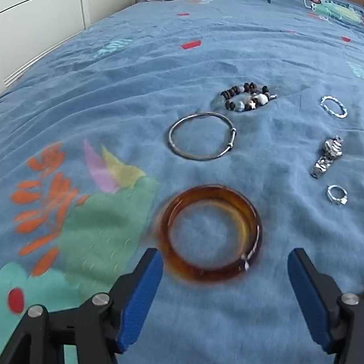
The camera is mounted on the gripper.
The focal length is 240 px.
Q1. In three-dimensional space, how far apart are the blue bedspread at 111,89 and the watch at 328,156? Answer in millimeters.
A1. 277

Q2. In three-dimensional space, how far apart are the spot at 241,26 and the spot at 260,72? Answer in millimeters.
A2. 290

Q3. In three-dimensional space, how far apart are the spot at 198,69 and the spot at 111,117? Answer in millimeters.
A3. 144

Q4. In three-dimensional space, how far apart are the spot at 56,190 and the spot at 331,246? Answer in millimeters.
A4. 244

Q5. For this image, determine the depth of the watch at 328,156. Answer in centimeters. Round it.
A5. 20

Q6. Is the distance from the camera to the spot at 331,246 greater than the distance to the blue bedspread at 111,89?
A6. nope

